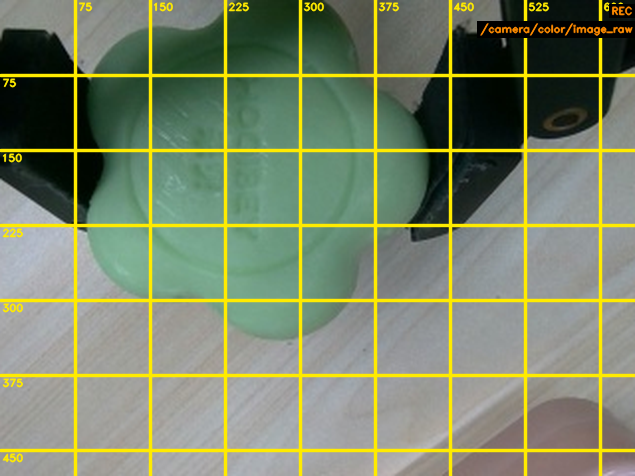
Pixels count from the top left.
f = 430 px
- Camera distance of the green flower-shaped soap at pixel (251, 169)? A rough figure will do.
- 0.07 m
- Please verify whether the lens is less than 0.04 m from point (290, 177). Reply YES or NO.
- NO
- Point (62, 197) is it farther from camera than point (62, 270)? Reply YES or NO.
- NO
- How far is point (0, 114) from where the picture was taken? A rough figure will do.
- 0.07 m
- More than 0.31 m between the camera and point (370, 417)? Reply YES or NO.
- NO
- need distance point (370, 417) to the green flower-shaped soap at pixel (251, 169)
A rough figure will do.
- 0.11 m
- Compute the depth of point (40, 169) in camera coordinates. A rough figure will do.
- 0.07 m
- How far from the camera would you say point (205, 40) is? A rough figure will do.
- 0.07 m
